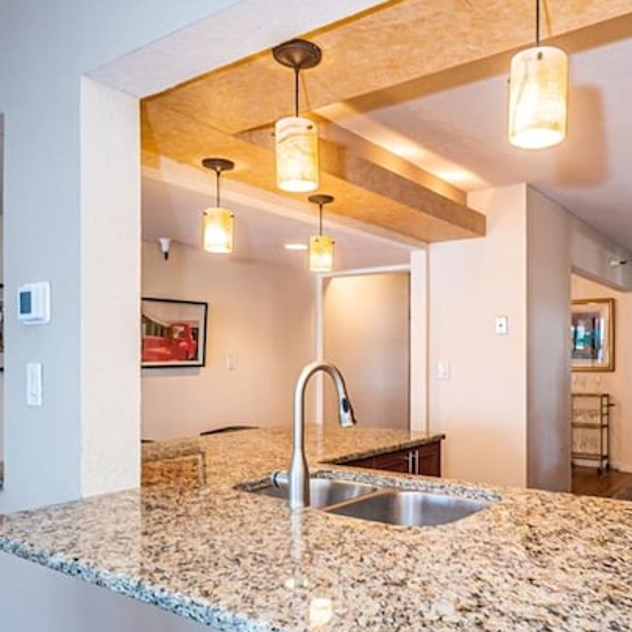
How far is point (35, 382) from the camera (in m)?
1.810
